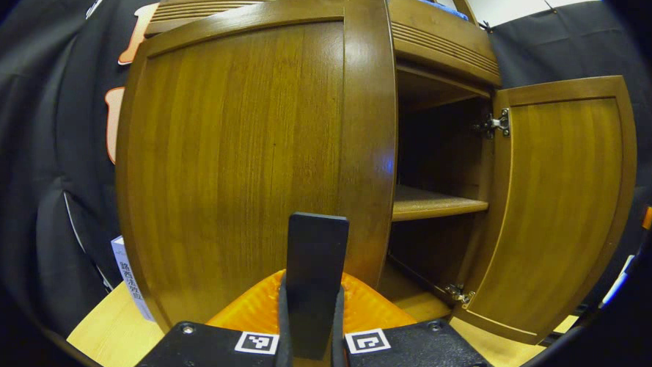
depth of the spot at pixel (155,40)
~0.153 m.
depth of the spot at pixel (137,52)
~0.160 m.
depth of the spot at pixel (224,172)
~0.157 m.
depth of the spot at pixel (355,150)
~0.140 m.
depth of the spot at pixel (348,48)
~0.132 m.
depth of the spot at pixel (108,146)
~0.503 m.
